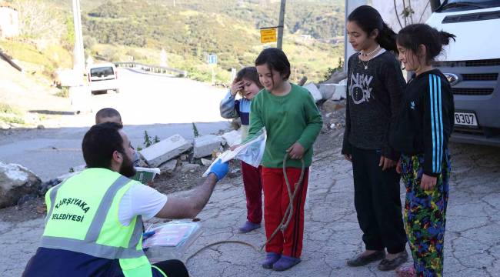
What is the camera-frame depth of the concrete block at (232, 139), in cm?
818.8
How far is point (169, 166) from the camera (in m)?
7.586
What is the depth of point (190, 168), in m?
7.590
